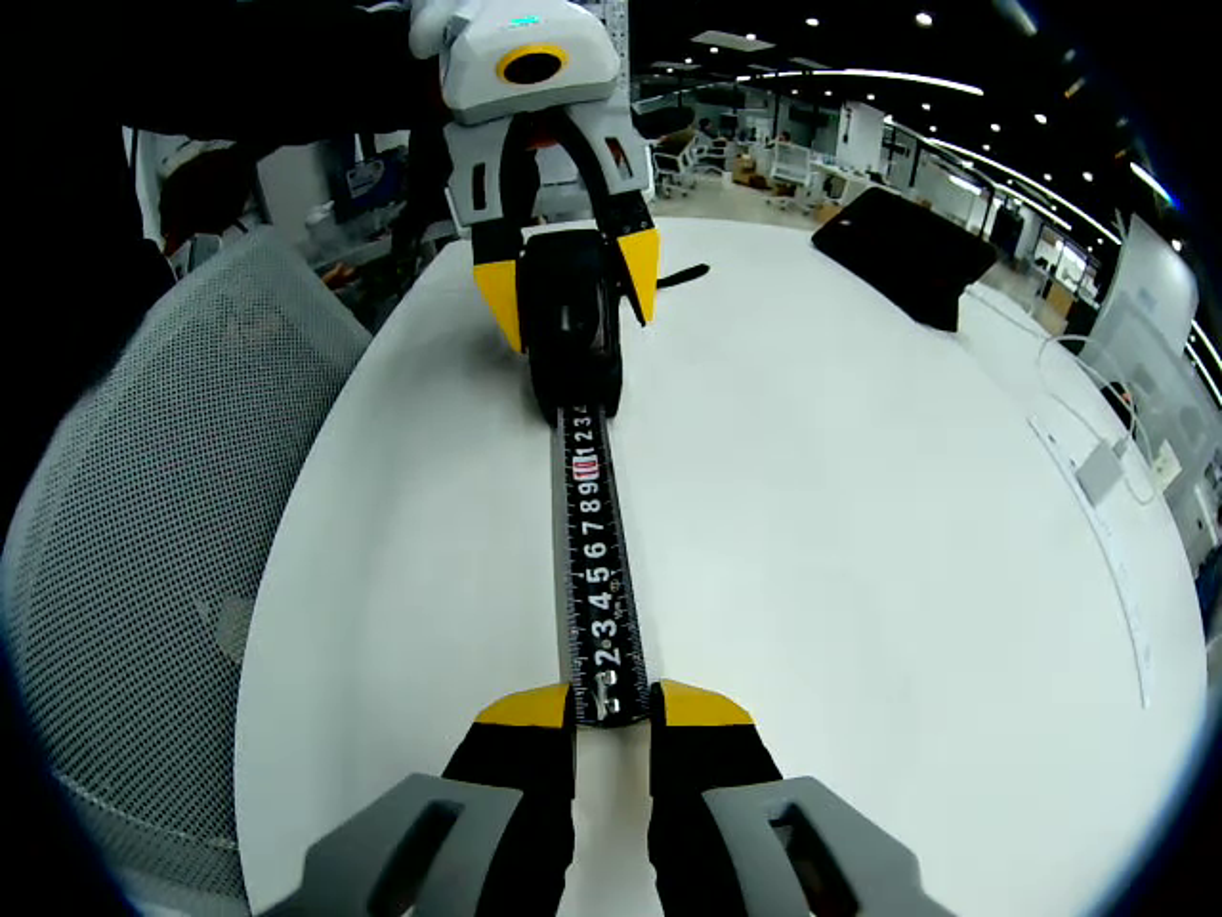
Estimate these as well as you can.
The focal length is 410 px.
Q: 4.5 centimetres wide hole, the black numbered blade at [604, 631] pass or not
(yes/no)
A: Yes
